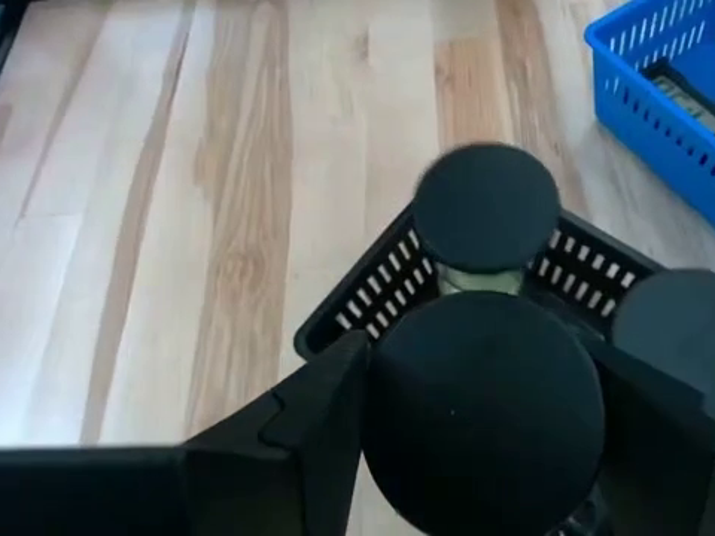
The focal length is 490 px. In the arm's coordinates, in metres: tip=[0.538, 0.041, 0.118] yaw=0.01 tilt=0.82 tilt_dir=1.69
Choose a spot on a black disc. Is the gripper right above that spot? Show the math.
Black disc: at (486, 402)
Where the gripper would land: (472, 353)
Error right in the image ≈ 0.002 m
Error up in the image ≈ -0.015 m
Image right, in the arm's axes = (cos(yaw), sin(yaw)) = (cos(0.01), sin(0.01)) = (1.000, 0.010)
Image up, in the arm's axes = (-sin(yaw), cos(yaw)) = (-0.010, 1.000)
Move = error right * image right + error up * image up = 0.002 * (1.000, 0.010) + (-0.015) * (-0.010, 1.000) = (0.002, -0.015) m
Target = tip + move = (0.538, 0.041) + (0.002, -0.015) = (0.540, 0.026) m
Length of the move = sqrt(0.002^2 + (-0.015)^2) = 0.015 m
Lined up (within 0.02 m)? 0.015 < 0.02, so yes
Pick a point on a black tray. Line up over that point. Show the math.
Black tray: at (380, 283)
Where the gripper would land: (472, 353)
Error right in the image ≈ -0.040 m
Error up in the image ≈ 0.056 m
Image right, in the arm's axes = (cos(yaw), sin(yaw)) = (cos(0.01), sin(0.01)) = (1.000, 0.010)
Image up, in the arm's axes = (-sin(yaw), cos(yaw)) = (-0.010, 1.000)
Move = error right * image right + error up * image up = -0.040 * (1.000, 0.010) + 0.056 * (-0.010, 1.000) = (-0.041, 0.056) m
Target = tip + move = (0.538, 0.041) + (-0.041, 0.056) = (0.497, 0.097) m
Length of the move = sqrt((-0.041)^2 + 0.056^2) = 0.069 m
Lined up to begin with (within 0.02 m)? 0.069 >= 0.02, so no
